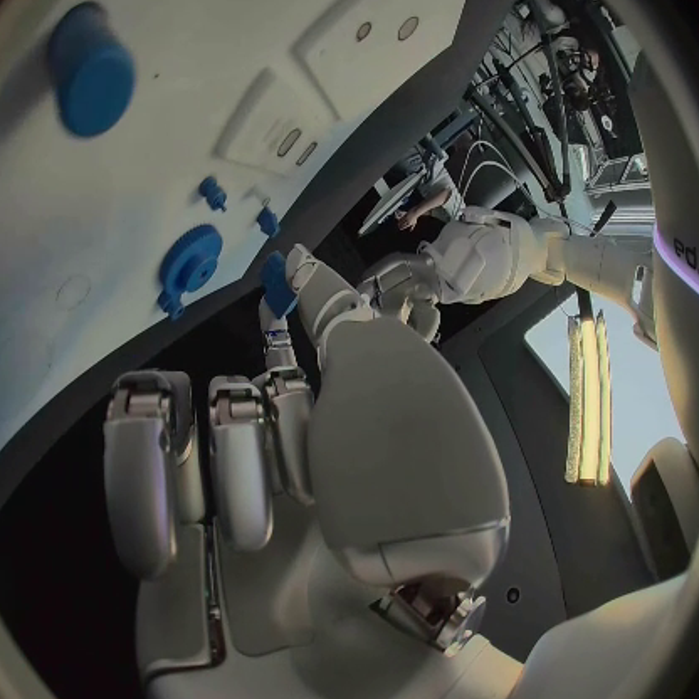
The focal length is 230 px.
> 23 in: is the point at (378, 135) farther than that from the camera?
No
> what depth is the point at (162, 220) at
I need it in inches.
From where the picture was taken, the point at (162, 220) is about 4 in away.
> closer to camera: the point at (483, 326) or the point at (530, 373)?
Between the point at (483, 326) and the point at (530, 373), the one more in the foreground is the point at (530, 373).
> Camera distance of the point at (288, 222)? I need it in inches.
The camera's distance to the point at (288, 222) comes out to 12 in.
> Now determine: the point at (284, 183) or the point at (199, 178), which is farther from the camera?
Between the point at (284, 183) and the point at (199, 178), the greater distance from the camera belongs to the point at (284, 183).
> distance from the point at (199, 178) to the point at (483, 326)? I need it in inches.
As the crow flies, the point at (199, 178) to the point at (483, 326) is 118 in.
